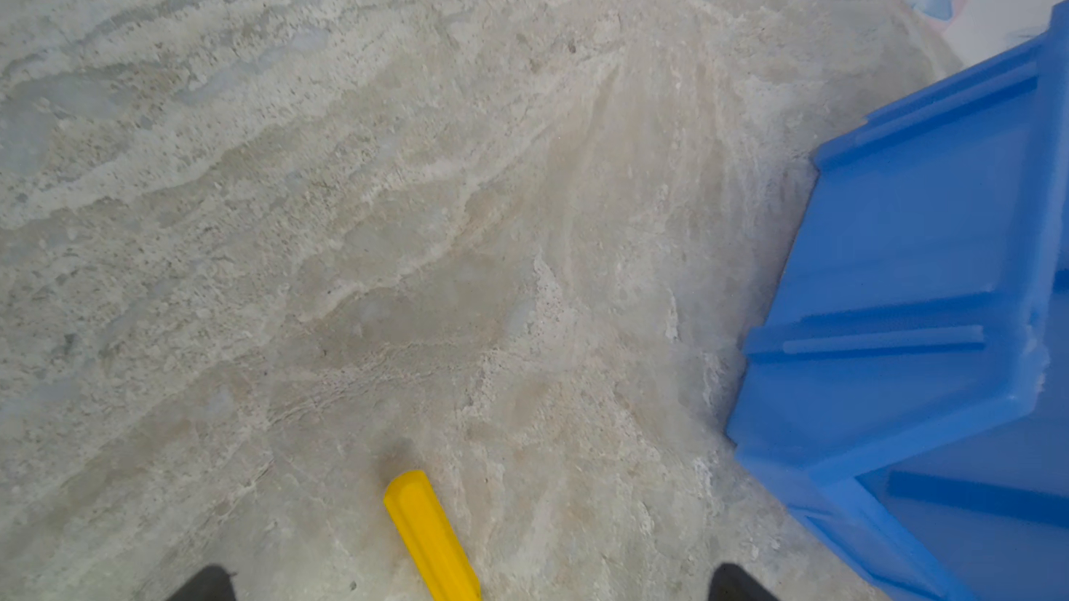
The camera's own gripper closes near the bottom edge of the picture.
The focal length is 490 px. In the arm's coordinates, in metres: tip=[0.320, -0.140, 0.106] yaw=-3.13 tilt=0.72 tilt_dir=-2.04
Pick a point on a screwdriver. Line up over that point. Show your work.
Screwdriver: at (412, 504)
Going straight down, the gripper lands at: (368, 495)
Error right in the picture ≈ 0.012 m
Error up in the picture ≈ 0.000 m
Picture right, in the arm's axes = (cos(yaw), sin(yaw)) = (cos(-3.13), sin(-3.13)) = (-1.000, -0.012)
Picture up, in the arm's axes = (-sin(yaw), cos(yaw)) = (0.012, -1.000)
Move = error right * picture right + error up * picture up = 0.012 * (-1.000, -0.012) + 0.000 * (0.012, -1.000) = (-0.012, 0.000) m
Goal = tip + move = (0.320, -0.140) + (-0.012, 0.000) = (0.308, -0.140) m
Length of the move = sqrt((-0.012)^2 + 0.000^2) = 0.012 m
Lined up already (within 0.02 m)? 0.012 < 0.02, so yes
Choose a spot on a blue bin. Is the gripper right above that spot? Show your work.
Blue bin: at (955, 419)
Going straight down, the gripper lands at: (368, 495)
Error right in the picture ≈ 0.174 m
Error up in the picture ≈ 0.027 m
Picture right, in the arm's axes = (cos(yaw), sin(yaw)) = (cos(-3.13), sin(-3.13)) = (-1.000, -0.012)
Picture up, in the arm's axes = (-sin(yaw), cos(yaw)) = (0.012, -1.000)
Move = error right * picture right + error up * picture up = 0.174 * (-1.000, -0.012) + 0.027 * (0.012, -1.000) = (-0.174, -0.029) m
Goal = tip + move = (0.320, -0.140) + (-0.174, -0.029) = (0.146, -0.169) m
Length of the move = sqrt((-0.174)^2 + (-0.029)^2) = 0.176 m
Lined up (within 0.02 m)? 0.176 >= 0.02, so no
